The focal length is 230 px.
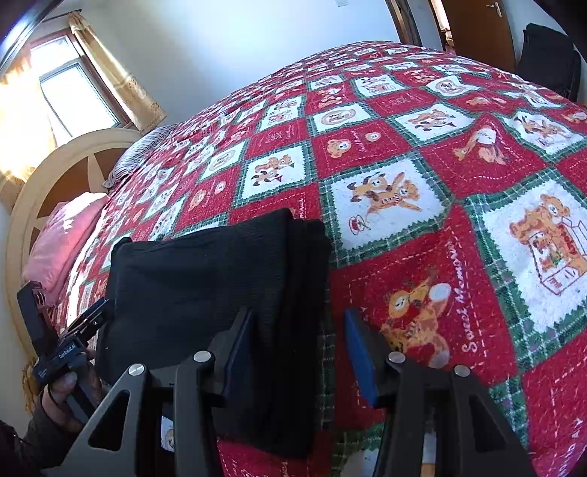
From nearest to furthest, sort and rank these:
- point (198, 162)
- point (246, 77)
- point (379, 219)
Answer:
point (379, 219)
point (198, 162)
point (246, 77)

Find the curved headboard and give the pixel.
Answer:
[36, 196]

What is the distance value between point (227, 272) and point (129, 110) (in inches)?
84.84

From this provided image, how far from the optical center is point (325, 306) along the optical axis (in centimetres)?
12.5

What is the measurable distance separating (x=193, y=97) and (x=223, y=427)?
2.64 meters

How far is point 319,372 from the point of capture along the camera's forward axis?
4.02 inches

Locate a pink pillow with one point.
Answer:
(66,233)

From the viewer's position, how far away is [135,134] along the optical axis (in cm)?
145.9

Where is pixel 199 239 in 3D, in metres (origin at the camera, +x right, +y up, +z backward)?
(-0.071, 0.000, -0.164)

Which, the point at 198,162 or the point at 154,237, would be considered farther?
the point at 198,162

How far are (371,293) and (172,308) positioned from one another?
5.31 inches

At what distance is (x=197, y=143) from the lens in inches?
23.25

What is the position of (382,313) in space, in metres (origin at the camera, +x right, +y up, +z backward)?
(0.044, -0.037, -0.104)

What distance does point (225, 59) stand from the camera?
1688 mm

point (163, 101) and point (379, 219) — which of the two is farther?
point (163, 101)

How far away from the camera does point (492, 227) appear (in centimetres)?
8.7

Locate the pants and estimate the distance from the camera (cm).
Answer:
(205, 278), 14.5 cm

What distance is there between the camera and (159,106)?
1537 millimetres

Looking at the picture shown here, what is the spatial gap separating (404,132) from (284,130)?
190 millimetres

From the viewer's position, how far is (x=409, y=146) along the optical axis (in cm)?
18.2
